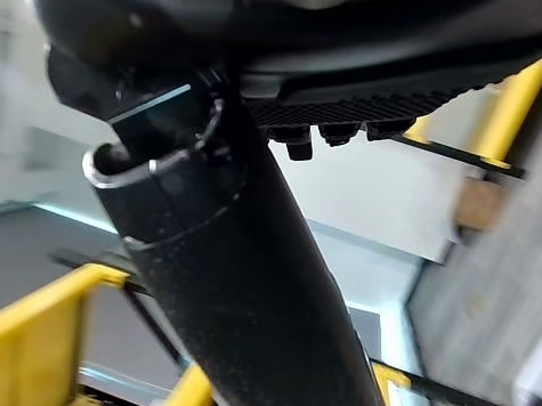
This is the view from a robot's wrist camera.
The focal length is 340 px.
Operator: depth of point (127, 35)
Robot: 5.1 centimetres.
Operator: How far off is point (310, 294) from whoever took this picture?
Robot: Somewhere near 6.7 centimetres.
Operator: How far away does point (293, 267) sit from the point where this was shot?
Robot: About 6.5 centimetres.
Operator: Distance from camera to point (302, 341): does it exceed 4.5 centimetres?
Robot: yes
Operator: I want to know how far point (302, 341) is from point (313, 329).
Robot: ~0.3 centimetres
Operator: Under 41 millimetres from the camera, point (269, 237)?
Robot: no
